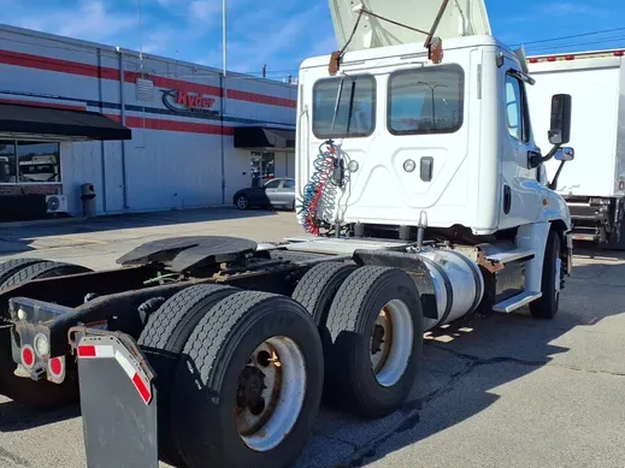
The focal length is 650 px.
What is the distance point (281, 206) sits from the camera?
25705 millimetres

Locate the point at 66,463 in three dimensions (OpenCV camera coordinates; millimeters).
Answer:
(-1356, 1270, 3511)

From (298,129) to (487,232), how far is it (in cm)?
219

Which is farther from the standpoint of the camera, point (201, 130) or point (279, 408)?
point (201, 130)

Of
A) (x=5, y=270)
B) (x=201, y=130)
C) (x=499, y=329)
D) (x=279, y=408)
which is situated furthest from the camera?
(x=201, y=130)

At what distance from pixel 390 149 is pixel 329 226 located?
3.72 feet

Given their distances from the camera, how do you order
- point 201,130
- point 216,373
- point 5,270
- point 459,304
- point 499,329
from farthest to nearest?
point 201,130 → point 499,329 → point 459,304 → point 5,270 → point 216,373

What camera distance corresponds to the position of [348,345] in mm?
3931

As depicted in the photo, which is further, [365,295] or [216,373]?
[365,295]

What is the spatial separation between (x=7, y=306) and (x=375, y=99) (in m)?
3.93

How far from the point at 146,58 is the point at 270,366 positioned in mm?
22807

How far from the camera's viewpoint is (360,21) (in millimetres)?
6765

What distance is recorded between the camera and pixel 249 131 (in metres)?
28.3

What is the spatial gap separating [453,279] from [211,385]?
9.78ft

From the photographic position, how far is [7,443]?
3748 mm

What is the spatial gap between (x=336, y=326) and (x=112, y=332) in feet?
5.30

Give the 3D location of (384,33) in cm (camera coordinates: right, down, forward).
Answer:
(74, -208, 673)

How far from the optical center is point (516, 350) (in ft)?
20.0

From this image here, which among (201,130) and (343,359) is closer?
(343,359)

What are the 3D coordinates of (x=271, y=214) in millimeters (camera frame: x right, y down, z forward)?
(-1528, -717, 24033)

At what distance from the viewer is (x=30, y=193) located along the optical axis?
2018 cm

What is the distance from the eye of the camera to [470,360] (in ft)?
18.8

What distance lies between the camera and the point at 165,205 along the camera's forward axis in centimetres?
2562
